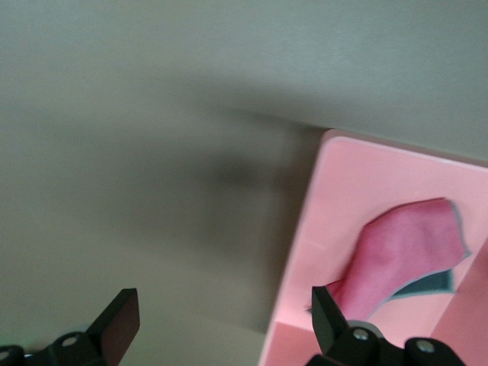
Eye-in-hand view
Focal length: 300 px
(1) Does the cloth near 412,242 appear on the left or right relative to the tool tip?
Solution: Looks like right.
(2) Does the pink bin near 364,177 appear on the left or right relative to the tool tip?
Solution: Looks like right.
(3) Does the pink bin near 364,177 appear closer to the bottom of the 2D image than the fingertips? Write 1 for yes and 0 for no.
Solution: 0.
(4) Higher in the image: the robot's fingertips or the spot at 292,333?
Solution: In the image, the robot's fingertips appear higher than the spot at 292,333.
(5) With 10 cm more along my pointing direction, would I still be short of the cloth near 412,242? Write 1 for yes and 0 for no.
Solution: 1
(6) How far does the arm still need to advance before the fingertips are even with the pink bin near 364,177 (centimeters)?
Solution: Still 19.3 cm.
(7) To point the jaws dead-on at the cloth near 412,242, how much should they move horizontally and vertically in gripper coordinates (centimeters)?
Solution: Move 22.3 cm right and 3.7 cm down.
